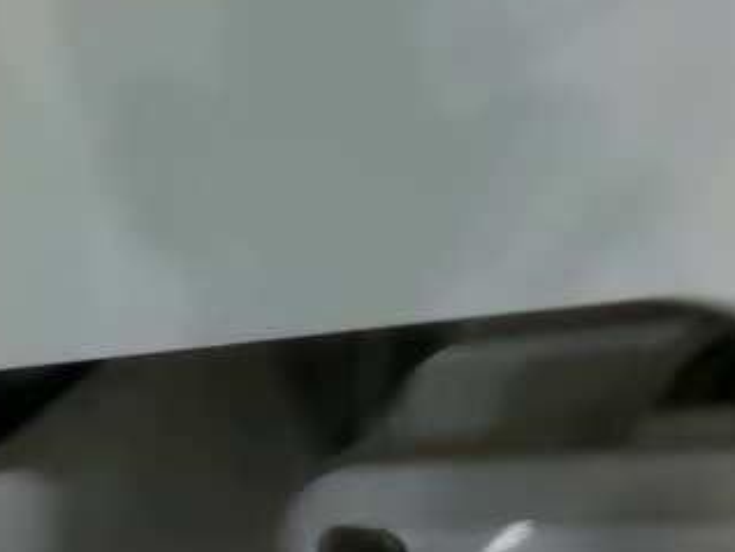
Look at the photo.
What distance separates the spot at pixel (68, 302) from the camera?
A. 193.7 cm
B. 47.8 cm
C. 96.2 cm
B
how far away is the spot at pixel (103, 93) from the spot at pixel (627, 374)
A. 48.4 cm
B. 17.8 cm
C. 29.3 cm
D. 10.8 cm
B
I'd like the distance from the camera to the spot at pixel (383, 170).
A. 77.6 cm
B. 40.0 cm
B
Determine the distance from the spot at pixel (68, 302) to the spot at pixel (265, 68).
A. 1.7 cm
B. 12.5 cm
C. 6.4 cm
D. 3.3 cm
B
Where along the depth axis is the spot at pixel (131, 33), counting from the camera?
A. 19.8 cm
B. 4.4 cm
C. 42.0 cm
D. 9.3 cm
C
Determine whether the spot at pixel (627, 374) is located at a distance greater than 30 cm from the camera.
A. No
B. Yes
B
is the spot at pixel (594, 374) closer than 60 cm to the camera
A. Yes
B. No
A
Any idea how far the spot at pixel (383, 170) is from the spot at pixel (131, 33)?
A. 4.9 cm
B. 9.0 cm
B
